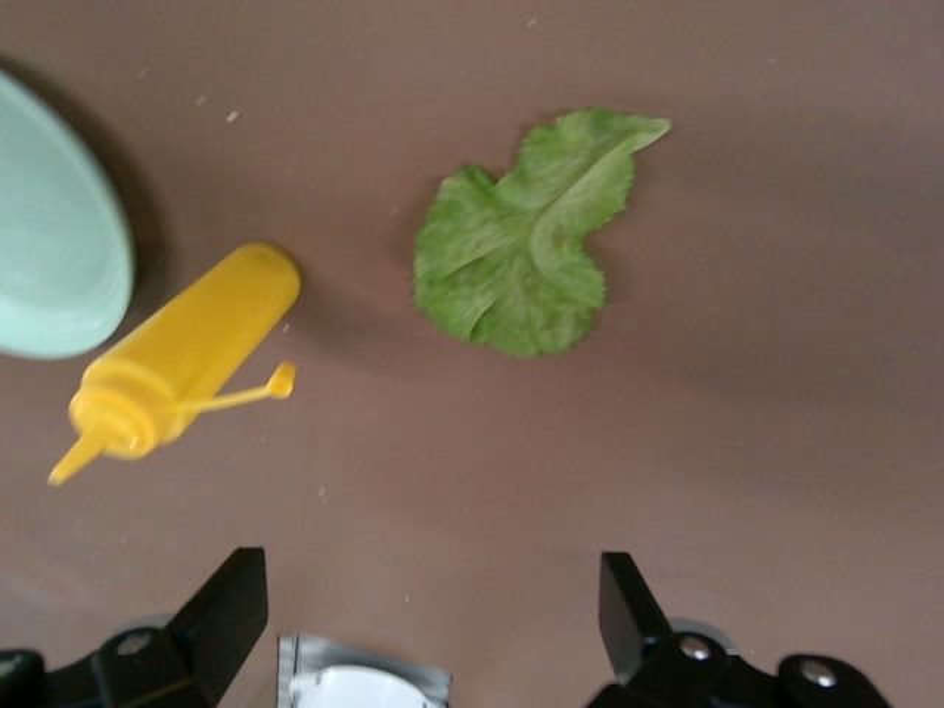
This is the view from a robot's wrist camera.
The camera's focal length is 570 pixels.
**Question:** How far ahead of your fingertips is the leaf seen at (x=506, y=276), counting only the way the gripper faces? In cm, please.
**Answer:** around 18.3 centimeters

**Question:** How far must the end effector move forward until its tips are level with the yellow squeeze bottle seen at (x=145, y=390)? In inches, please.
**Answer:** around 3.4 inches

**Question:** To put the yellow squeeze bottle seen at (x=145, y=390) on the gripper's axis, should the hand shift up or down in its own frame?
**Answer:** up

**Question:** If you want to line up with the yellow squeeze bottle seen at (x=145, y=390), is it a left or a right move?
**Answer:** left

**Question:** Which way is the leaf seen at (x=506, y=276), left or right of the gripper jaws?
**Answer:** right

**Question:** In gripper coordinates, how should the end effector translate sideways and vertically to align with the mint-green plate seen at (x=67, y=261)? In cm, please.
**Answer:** 25.9 centimeters to the left, then 9.8 centimeters up

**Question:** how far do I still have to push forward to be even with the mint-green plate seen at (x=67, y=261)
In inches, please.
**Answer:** around 8.9 inches

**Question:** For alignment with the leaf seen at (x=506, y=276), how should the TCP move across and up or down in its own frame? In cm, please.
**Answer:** 3.0 centimeters to the right, then 8.6 centimeters up

